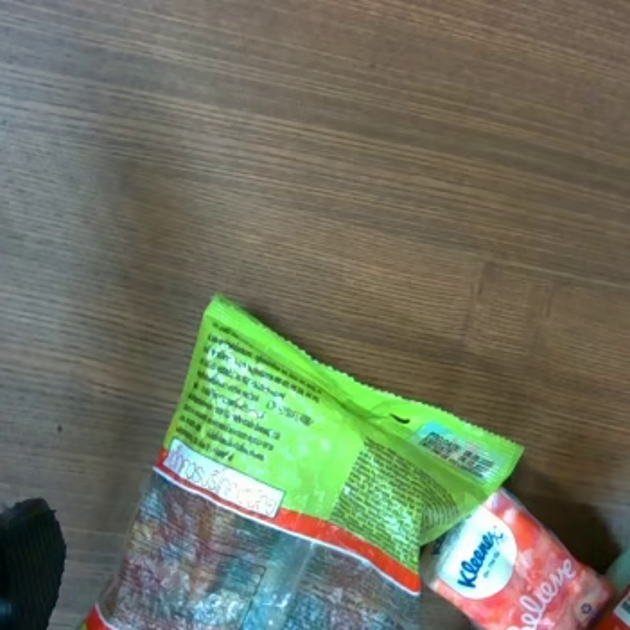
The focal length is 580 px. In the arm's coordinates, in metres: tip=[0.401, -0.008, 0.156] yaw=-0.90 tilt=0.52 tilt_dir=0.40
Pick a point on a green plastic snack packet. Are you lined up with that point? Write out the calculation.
Green plastic snack packet: pixel (320, 472)
Where the gripper would land: (301, 426)
Error right in the image ≈ 0.008 m
Error up in the image ≈ -0.018 m
Image right, in the arm's axes = (cos(yaw), sin(yaw)) = (cos(-0.90), sin(-0.90)) = (0.622, -0.783)
Image up, in the arm's axes = (-sin(yaw), cos(yaw)) = (0.783, 0.622)
Move = error right × image right + error up × image up = 0.008 × (0.622, -0.783) + (-0.018) × (0.783, 0.622) = (-0.009, -0.017) m
Goal = tip + move = (0.401, -0.008) + (-0.009, -0.017) = (0.392, -0.025) m
Length of the move = √((-0.009)² + (-0.017)²) = 0.019 m
Lined up (within 0.02 m)? 0.019 < 0.02, so yes
